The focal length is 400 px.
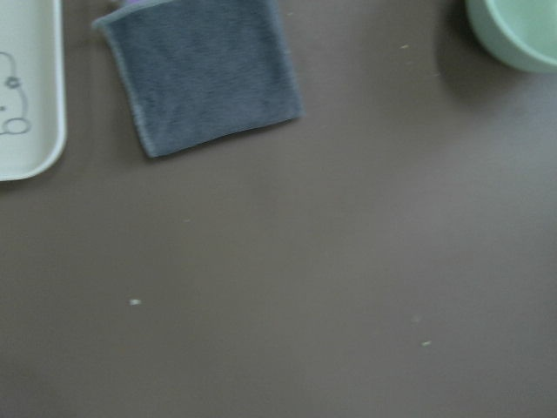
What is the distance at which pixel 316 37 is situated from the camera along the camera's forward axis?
1.062ft

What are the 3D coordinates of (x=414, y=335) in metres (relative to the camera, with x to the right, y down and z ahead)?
(0.107, 0.101, 0.319)

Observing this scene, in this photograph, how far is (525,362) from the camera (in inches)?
12.79

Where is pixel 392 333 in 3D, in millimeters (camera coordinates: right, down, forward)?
(89, 99, 318)

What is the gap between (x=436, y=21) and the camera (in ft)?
1.09

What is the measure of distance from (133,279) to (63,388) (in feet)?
0.31

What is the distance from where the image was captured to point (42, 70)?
1.001ft

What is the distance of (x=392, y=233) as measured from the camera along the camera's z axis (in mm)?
321

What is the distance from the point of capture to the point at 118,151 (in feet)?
1.01

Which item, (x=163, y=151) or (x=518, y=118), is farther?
(x=518, y=118)

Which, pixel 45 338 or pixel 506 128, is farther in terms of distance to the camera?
pixel 506 128

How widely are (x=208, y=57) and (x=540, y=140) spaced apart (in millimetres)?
279

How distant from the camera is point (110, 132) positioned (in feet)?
1.01

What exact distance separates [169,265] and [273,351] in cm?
10.4

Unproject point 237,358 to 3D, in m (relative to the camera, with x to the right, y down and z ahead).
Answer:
(-0.032, 0.115, 0.307)

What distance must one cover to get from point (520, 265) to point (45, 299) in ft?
1.22

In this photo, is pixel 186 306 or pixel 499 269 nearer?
pixel 186 306

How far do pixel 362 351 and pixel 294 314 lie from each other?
0.06m

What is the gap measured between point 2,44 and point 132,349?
0.824 ft

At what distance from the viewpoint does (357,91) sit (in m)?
0.32

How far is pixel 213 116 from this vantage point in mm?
302
